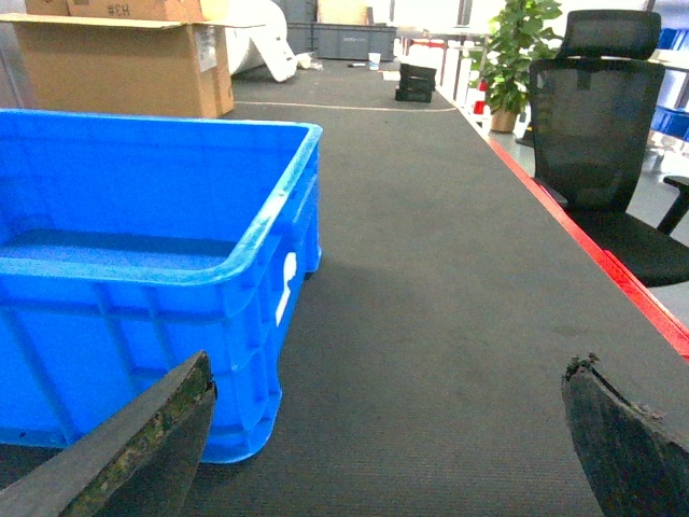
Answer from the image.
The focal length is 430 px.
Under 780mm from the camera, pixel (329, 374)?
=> yes
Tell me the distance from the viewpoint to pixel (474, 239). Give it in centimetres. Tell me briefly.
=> Pixel (474, 239) lies at roughly 65.0cm from the camera.
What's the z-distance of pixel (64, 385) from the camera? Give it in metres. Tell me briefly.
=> Along the camera's viewing axis, pixel (64, 385) is 0.277m out.
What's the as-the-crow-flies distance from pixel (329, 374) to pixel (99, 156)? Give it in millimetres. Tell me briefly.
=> The real-world distance between pixel (329, 374) and pixel (99, 156) is approximately 390mm.
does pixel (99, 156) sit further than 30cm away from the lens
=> yes
